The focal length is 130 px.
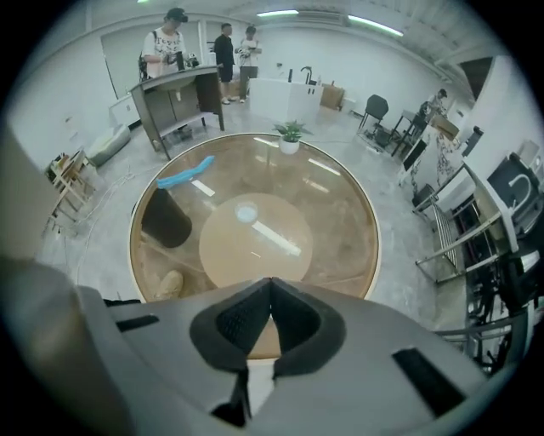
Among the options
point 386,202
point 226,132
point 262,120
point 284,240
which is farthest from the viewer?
point 262,120

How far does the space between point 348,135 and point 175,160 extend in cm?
227.3

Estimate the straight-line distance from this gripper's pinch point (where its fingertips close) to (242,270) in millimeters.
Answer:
325

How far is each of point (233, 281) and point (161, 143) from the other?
1274mm

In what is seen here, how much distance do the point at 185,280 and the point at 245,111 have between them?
2.427 m

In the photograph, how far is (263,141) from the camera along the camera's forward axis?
412mm

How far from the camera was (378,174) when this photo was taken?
3.762ft

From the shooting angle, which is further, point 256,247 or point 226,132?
point 226,132

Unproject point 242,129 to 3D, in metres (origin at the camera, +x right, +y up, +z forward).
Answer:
(-0.339, 1.045, 1.351)

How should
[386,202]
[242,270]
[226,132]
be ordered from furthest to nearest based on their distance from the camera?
[226,132], [386,202], [242,270]

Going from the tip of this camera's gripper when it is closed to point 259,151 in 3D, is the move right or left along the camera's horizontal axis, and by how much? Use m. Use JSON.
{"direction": "left", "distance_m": 0.033}

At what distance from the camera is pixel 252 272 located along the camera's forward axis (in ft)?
1.302

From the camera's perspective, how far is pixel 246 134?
401mm

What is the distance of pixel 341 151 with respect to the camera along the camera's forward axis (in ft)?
4.224

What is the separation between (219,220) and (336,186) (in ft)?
1.416

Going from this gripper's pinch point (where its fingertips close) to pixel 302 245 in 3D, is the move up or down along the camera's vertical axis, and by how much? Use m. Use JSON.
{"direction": "down", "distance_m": 0.053}

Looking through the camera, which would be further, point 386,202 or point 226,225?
point 386,202

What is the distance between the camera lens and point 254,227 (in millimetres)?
483

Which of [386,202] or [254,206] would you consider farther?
[386,202]

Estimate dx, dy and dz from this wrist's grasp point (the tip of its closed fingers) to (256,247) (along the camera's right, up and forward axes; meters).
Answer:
(-0.045, -0.056, 0.339)

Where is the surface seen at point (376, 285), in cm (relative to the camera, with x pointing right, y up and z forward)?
(62.4, -40.6, 56.9)

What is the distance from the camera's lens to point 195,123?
149.0 centimetres

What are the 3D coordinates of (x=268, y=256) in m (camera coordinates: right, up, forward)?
(-0.009, -0.140, 0.433)

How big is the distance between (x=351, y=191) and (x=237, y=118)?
1.975 metres

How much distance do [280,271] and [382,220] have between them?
3.112 ft

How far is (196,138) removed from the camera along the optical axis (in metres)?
1.210

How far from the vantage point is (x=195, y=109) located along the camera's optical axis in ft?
3.812
